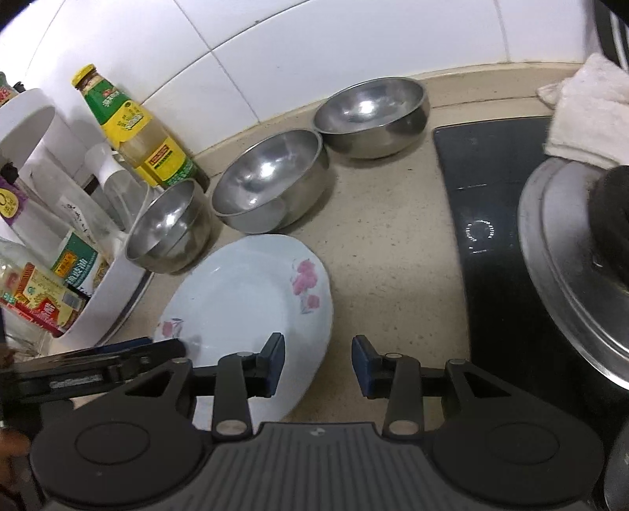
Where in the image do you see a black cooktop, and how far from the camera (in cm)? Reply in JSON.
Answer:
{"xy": [491, 220], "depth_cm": 16.3}

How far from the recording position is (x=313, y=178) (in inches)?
8.72

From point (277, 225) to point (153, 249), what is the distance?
0.424 feet

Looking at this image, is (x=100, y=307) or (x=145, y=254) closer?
(x=145, y=254)

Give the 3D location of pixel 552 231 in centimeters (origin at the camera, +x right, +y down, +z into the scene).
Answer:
(14.2, -2.2, 13.0)

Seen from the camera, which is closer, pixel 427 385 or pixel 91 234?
pixel 427 385

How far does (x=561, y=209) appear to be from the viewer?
13.3 centimetres

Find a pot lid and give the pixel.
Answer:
(570, 267)

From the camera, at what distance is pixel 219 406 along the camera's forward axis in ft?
0.20

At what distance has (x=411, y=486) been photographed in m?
0.04

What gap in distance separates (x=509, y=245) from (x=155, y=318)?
325 millimetres

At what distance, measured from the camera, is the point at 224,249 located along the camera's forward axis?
10.29 inches

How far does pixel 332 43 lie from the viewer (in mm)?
250

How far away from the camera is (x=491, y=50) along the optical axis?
211 mm

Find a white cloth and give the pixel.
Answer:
(586, 114)

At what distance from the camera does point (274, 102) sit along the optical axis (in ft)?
1.06

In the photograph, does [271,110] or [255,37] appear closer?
[255,37]

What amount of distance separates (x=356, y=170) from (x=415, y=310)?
6.29 inches

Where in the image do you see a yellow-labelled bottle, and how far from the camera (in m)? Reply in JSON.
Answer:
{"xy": [138, 130], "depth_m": 0.292}

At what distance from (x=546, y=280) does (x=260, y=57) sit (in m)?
0.35

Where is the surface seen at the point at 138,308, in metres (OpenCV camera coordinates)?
(-0.220, 0.050, 0.309)
